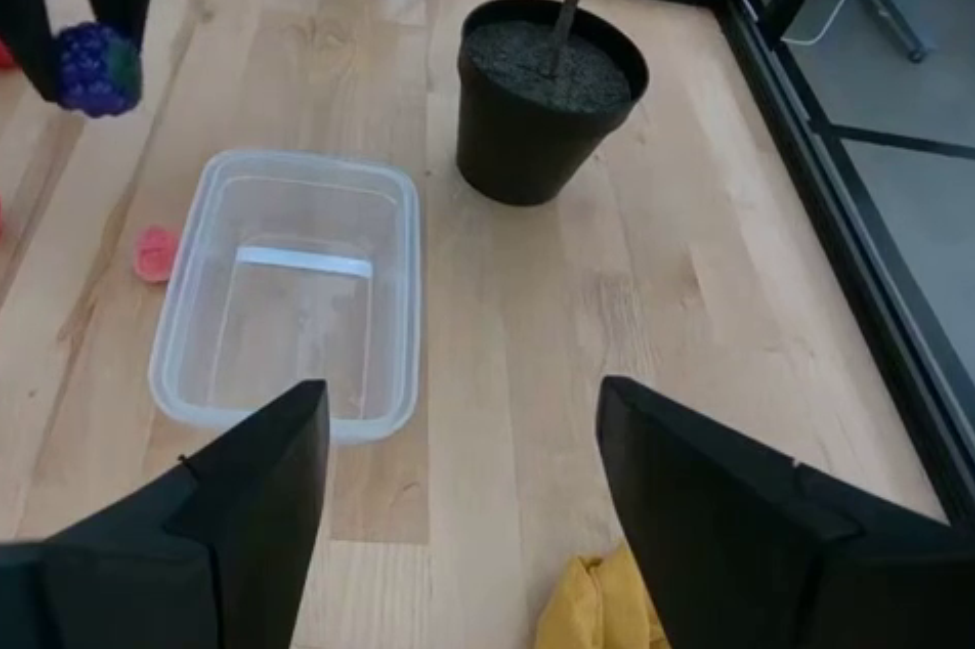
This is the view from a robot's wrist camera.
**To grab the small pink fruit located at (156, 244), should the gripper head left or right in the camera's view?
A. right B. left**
B. left

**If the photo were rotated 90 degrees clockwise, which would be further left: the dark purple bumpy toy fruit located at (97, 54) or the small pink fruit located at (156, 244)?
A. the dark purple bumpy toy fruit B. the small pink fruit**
B. the small pink fruit

